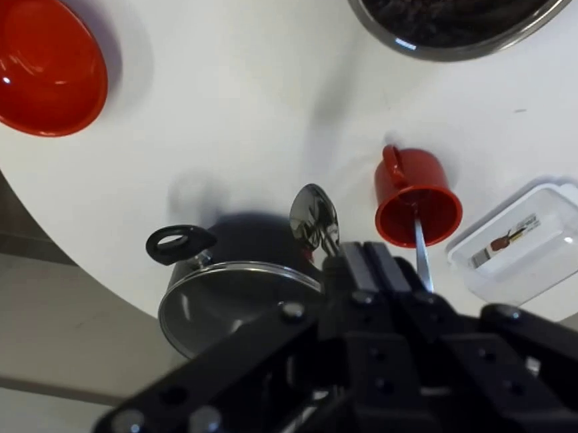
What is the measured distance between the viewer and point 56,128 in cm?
53.4

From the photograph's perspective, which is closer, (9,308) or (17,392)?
(17,392)

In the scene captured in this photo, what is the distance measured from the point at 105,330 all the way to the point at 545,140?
1388 mm

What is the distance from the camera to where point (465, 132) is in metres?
0.557

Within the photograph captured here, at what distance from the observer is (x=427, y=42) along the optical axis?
0.418 m

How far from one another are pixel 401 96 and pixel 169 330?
42.0cm

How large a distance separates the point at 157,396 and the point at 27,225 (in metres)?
1.930

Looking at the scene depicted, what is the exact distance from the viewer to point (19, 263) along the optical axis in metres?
1.680

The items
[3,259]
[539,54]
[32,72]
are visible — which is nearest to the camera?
[539,54]

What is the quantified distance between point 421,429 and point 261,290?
506 mm

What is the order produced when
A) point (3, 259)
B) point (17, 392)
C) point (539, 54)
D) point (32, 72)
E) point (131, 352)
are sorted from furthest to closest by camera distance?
point (3, 259), point (131, 352), point (17, 392), point (32, 72), point (539, 54)

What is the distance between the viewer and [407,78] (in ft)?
1.707

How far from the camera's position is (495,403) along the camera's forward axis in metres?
0.089

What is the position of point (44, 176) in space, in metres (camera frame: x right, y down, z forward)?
(-0.325, -0.054, 0.639)

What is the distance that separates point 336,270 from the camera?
0.161 meters

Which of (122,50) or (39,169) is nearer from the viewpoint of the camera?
(122,50)

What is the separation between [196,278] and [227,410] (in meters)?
0.497

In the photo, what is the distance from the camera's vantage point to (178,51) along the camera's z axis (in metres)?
0.520

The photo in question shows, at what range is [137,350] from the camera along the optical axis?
1.503 metres

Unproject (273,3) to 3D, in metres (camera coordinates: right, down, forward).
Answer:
(-0.016, -0.210, 0.484)

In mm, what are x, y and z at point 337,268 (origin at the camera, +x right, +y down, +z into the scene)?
(16, 17, 161)

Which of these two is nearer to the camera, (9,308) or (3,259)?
(9,308)

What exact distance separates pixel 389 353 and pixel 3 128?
636 millimetres
